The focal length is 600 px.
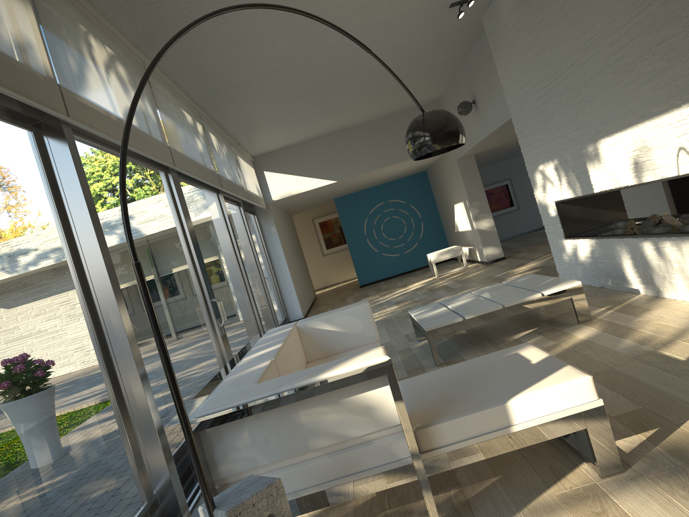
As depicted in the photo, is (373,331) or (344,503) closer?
(344,503)

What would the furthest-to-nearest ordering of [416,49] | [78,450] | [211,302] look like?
[416,49] → [211,302] → [78,450]

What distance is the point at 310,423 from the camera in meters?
2.15

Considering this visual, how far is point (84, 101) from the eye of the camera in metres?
3.28

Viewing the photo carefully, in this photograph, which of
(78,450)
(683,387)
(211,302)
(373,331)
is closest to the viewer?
(78,450)

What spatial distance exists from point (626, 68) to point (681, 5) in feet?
2.43

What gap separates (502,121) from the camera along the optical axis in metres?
7.47

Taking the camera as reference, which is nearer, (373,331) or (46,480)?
(46,480)

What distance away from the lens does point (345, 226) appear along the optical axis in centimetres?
1407

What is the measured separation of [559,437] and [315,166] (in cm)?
849

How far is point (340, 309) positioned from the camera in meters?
4.20

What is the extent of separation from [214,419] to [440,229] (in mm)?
12342

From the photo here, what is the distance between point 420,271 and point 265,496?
12.0m

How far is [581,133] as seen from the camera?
16.6 feet

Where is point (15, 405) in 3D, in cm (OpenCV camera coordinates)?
(-118, 55, 214)

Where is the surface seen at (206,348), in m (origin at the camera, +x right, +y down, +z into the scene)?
(-1.03, 0.73, 4.45)

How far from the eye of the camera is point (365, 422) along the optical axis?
2153 mm

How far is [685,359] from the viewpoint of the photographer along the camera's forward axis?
3.09 m

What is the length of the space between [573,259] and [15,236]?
203 inches

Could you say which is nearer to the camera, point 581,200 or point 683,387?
point 683,387

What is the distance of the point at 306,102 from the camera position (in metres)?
7.98

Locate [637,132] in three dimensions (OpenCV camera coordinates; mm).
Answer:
(2046, -827, 4166)

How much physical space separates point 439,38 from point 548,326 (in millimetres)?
3809
